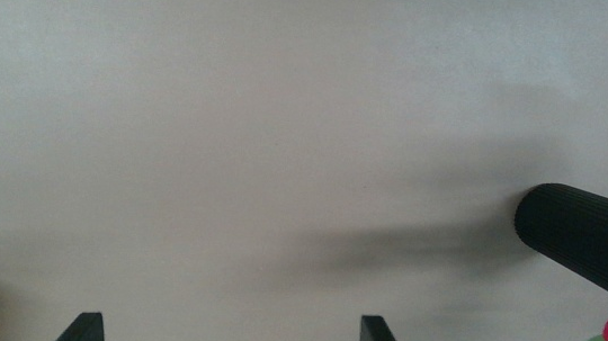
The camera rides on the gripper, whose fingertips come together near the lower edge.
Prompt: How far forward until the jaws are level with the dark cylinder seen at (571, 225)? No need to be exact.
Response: 11 inches

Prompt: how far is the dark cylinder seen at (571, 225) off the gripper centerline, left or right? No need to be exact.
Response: right by 13 inches

